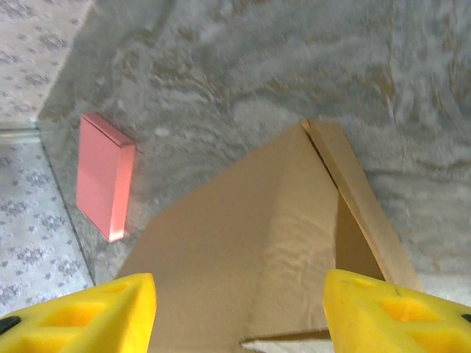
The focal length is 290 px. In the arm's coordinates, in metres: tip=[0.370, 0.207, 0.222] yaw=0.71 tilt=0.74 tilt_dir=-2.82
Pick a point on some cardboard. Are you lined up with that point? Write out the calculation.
Cardboard: at (239, 255)
Where the gripper would land if lowered straight down: (391, 182)
Error right in the picture ≈ -0.053 m
Error up in the picture ≈ -0.030 m
Picture right, in the arm's axes = (cos(yaw), sin(yaw)) = (cos(0.71), sin(0.71)) = (0.758, 0.652)
Picture up, in the arm's axes = (-sin(yaw), cos(yaw)) = (-0.652, 0.758)
Move = error right · picture right + error up · picture up = -0.053 · (0.758, 0.652) + (-0.030) · (-0.652, 0.758) = (-0.021, -0.057) m
Goal = tip + move = (0.370, 0.207) + (-0.021, -0.057) = (0.349, 0.150) m
Length of the move = √((-0.021)² + (-0.057)²) = 0.061 m
Lined up (within 0.02 m)? 0.061 ≥ 0.02, so no
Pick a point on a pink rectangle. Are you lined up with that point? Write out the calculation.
Pink rectangle: at (107, 152)
Where the gripper would land if lowered straight down: (391, 182)
Error right in the picture ≈ -0.412 m
Error up in the picture ≈ 0.010 m
Picture right, in the arm's axes = (cos(yaw), sin(yaw)) = (cos(0.71), sin(0.71)) = (0.758, 0.652)
Picture up, in the arm's axes = (-sin(yaw), cos(yaw)) = (-0.652, 0.758)
Move = error right · picture right + error up · picture up = -0.412 · (0.758, 0.652) + 0.010 · (-0.652, 0.758) = (-0.319, -0.261) m
Goal = tip + move = (0.370, 0.207) + (-0.319, -0.261) = (0.051, -0.054) m
Length of the move = √((-0.319)² + (-0.261)²) = 0.412 m
Lined up (within 0.02 m)? 0.412 ≥ 0.02, so no
